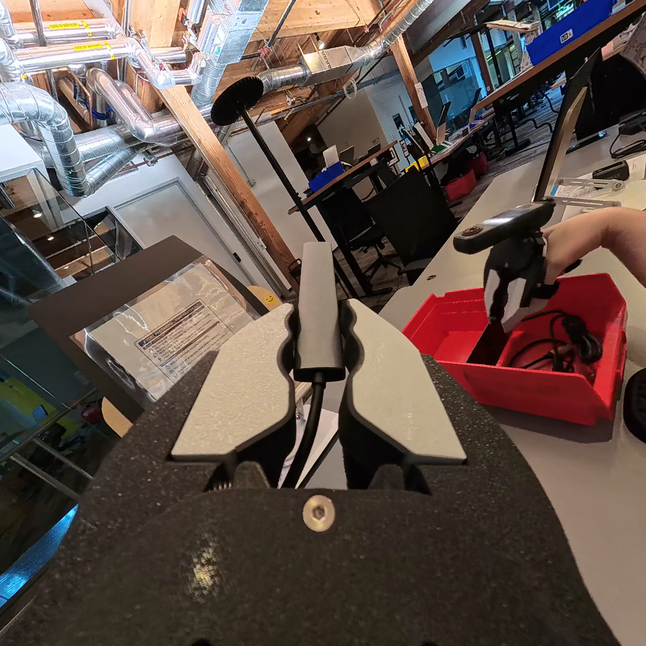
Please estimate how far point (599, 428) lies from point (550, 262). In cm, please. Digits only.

21.7

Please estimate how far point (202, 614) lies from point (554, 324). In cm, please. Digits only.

59.9

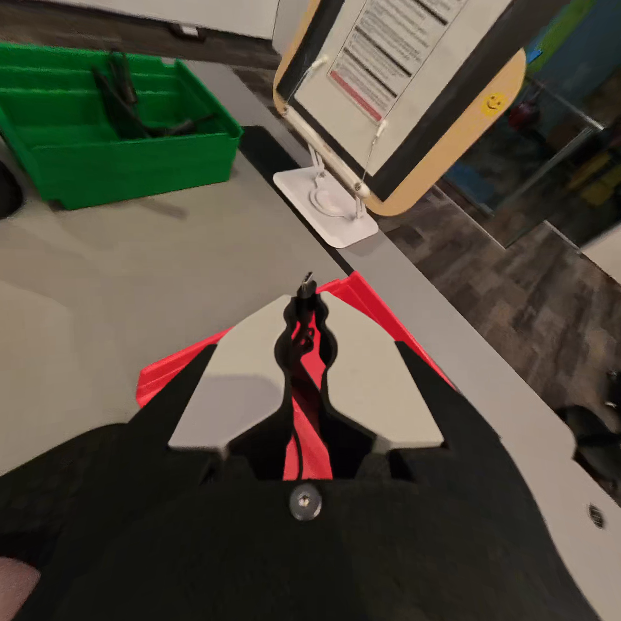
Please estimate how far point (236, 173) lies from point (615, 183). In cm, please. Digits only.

444.0

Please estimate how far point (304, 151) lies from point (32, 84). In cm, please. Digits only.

49.0

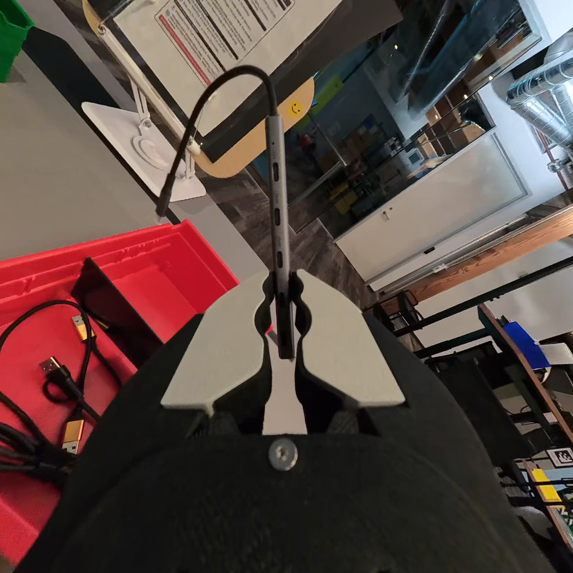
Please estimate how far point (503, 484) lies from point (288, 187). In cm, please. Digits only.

463.8

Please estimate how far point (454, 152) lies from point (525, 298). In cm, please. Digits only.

293.4

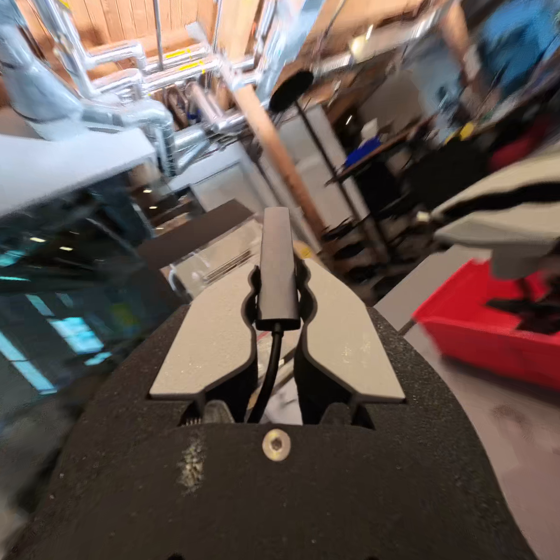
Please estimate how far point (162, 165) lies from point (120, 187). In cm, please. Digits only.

98.9

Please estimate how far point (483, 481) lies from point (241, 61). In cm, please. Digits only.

364.0

